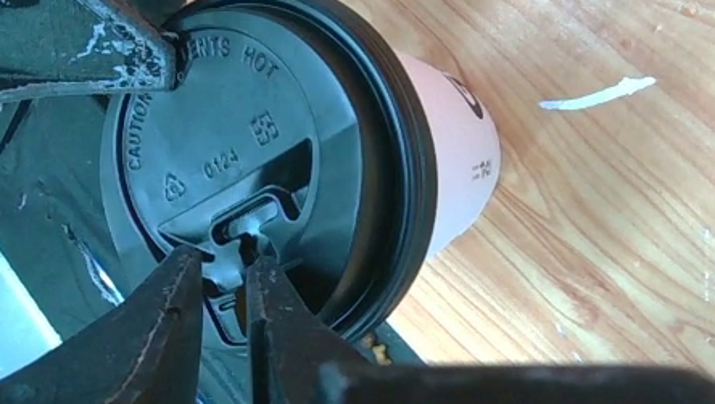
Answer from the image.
The point at (611, 227) sits 23.4 cm from the camera.
Between the point at (24, 184) and the point at (350, 353), the nearer to the camera turns out to be the point at (350, 353).
Comparing the point at (662, 108) and the point at (408, 137), the more distant object is the point at (662, 108).
